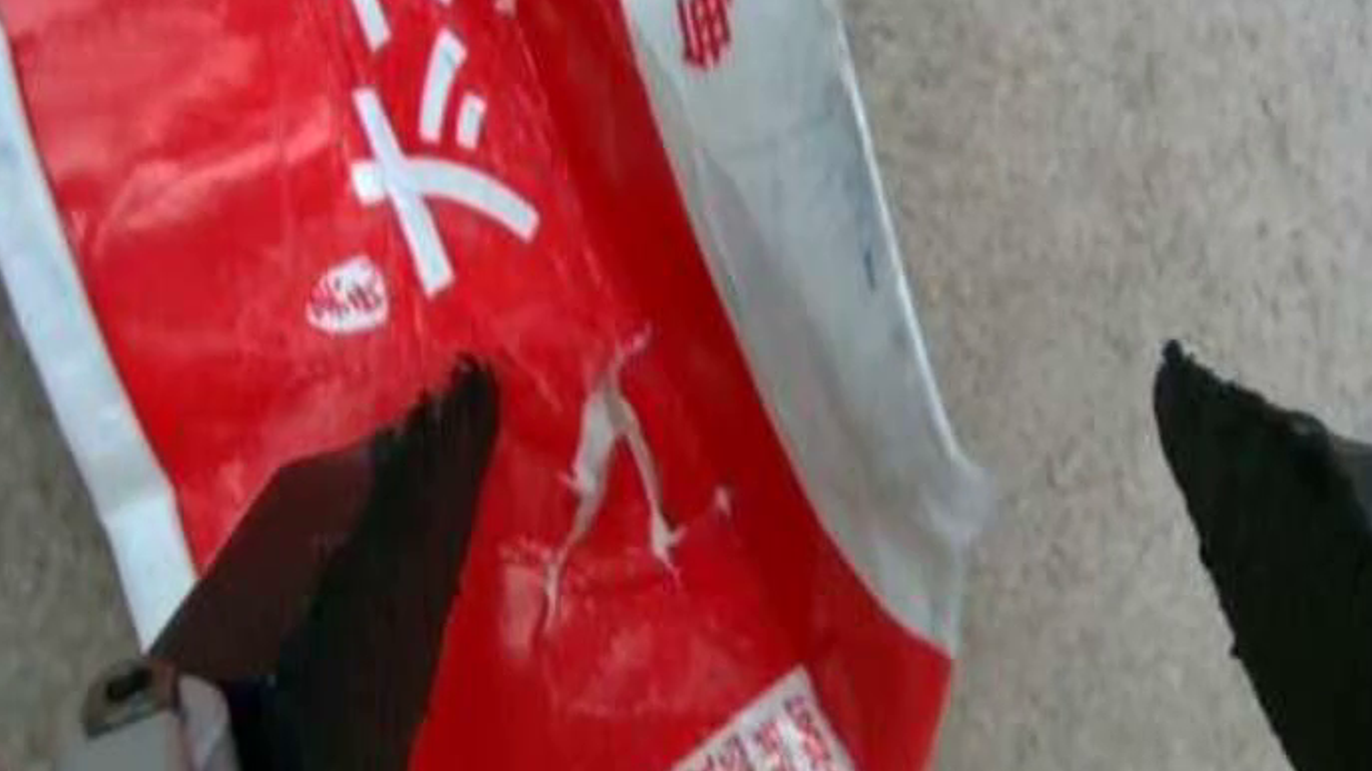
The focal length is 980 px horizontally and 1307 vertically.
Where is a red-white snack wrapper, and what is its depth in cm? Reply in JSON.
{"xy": [390, 36], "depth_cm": 12.4}
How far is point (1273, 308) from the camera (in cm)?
24.4
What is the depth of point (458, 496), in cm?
11.5
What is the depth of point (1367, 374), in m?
0.26
